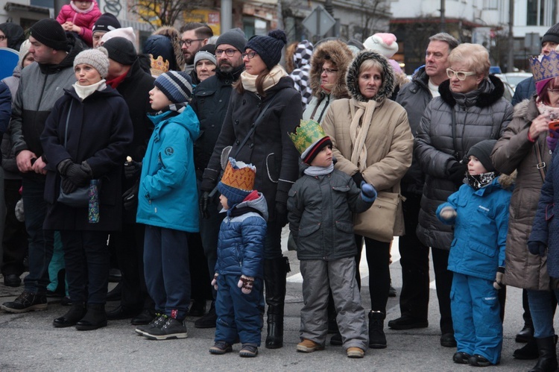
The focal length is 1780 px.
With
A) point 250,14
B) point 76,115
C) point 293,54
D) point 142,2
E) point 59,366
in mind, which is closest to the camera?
point 59,366

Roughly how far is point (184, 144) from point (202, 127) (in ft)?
3.33

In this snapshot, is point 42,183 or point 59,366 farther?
point 42,183

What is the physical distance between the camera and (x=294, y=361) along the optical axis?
38.5 ft

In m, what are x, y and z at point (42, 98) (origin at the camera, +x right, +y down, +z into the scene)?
(-1.94, -0.71, 14.52)

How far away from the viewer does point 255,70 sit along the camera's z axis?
12805 mm

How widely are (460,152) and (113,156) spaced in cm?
271

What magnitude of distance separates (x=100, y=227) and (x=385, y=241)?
234 centimetres

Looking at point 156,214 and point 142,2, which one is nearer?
point 156,214

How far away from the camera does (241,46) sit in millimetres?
14016

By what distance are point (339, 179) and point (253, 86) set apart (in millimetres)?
1106

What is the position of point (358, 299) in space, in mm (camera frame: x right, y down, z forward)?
(546, 779, 12227)

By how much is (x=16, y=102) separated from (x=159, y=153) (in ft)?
7.20

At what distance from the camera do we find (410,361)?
11812mm

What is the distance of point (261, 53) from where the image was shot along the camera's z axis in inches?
499

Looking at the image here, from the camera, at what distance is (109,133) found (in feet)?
44.7

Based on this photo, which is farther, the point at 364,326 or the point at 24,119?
the point at 24,119

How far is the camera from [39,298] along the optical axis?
14.7 meters

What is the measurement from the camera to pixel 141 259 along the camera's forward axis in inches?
556

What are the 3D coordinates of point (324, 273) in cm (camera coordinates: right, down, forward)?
(31, 60, 1225)

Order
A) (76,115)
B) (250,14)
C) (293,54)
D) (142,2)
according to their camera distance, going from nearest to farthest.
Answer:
(76,115) → (293,54) → (142,2) → (250,14)

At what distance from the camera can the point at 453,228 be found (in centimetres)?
1194

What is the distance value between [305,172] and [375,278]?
949 millimetres
